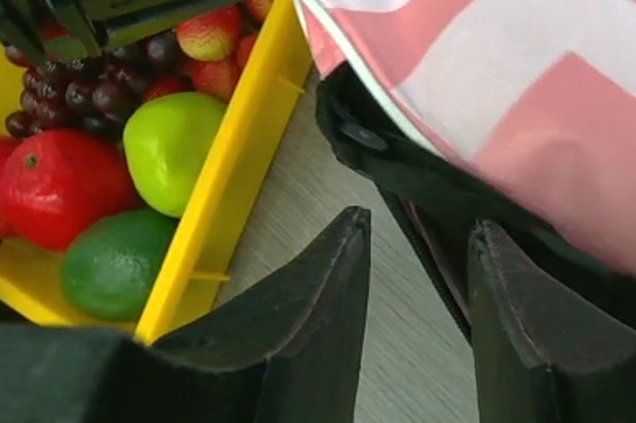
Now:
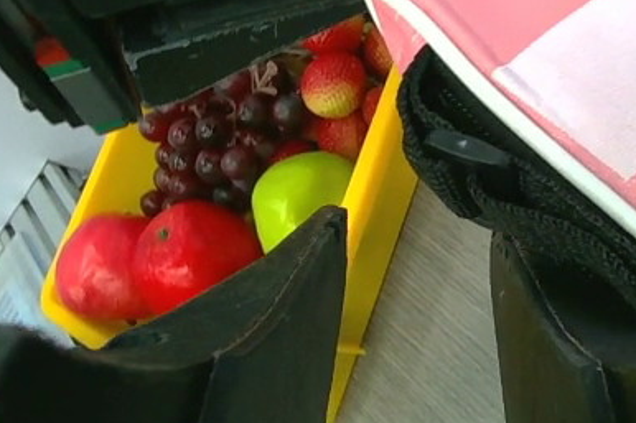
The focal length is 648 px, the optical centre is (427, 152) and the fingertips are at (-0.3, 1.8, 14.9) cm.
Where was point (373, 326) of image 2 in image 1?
[238, 256]
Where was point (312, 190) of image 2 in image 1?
[185, 130]
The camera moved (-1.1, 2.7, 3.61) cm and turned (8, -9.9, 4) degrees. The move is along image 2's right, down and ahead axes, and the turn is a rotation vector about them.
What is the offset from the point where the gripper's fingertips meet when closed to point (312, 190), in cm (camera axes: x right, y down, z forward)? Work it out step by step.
Match in image 1: (185, 130)
Lens distortion: small
With the camera's turn undone = (185, 130) rotated by (-8, 9.9, -4) degrees = (307, 232)
Shift in y = 232 - 190 = 42 px
Pixels from centre = 232 - 152 = 80 px
Depth = (focal length * move down - pixels from centre * move ahead) / shift = (648 * 2.7 - 80 * 3.61) / 42 = (1749.6 - 288.8) / 42 = 1460.8 / 42 = 34.8 cm
Right of the camera = (x - centre x) * depth / focal length = (312 - 427) * 34.8 / 648 = -6.2 cm
Down from the camera = (y - centre y) * depth / focal length = (190 - 152) * 34.8 / 648 = 2.0 cm
Offset = (right, down, depth) - fingertips = (-6.2, 2.0, 34.8) - (-0.3, 1.8, 14.9) = (-5.9, 0.2, 19.9) cm
If I closed now, would that point be between the fingertips? no
